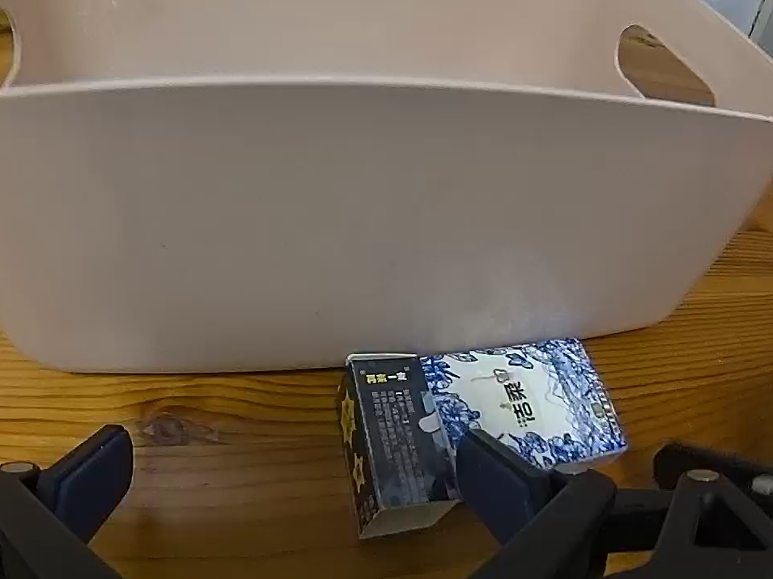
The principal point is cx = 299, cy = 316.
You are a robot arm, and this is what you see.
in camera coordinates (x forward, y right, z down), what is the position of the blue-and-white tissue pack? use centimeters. (17.9, 7.4, 3.5)
